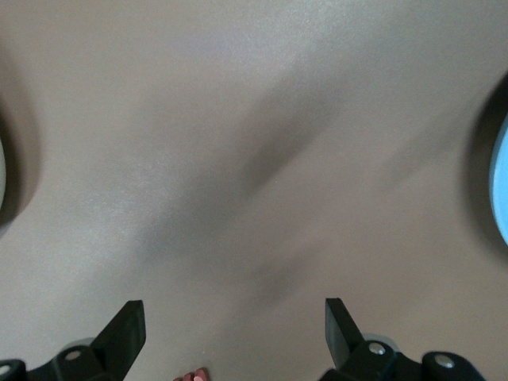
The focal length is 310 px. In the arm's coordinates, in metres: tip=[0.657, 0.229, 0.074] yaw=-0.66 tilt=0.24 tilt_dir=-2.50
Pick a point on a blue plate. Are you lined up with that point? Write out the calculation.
Blue plate: pixel (496, 198)
Going straight down, the gripper lands at: (247, 235)
Offset right in the picture ≈ 0.161 m
Offset up in the picture ≈ 0.040 m
Picture right, in the arm's axes = (cos(yaw), sin(yaw)) = (cos(-0.66), sin(-0.66)) = (0.790, -0.613)
Picture up, in the arm's axes = (-sin(yaw), cos(yaw)) = (0.613, 0.790)
Move = offset right · picture right + offset up · picture up = 0.161 · (0.790, -0.613) + 0.040 · (0.613, 0.790) = (0.152, -0.067) m
Goal = tip + move = (0.657, 0.229) + (0.152, -0.067) = (0.809, 0.162) m
Distance to move = √(0.152² + (-0.067)²) = 0.166 m
Lined up (within 0.02 m)? 0.166 ≥ 0.02, so no
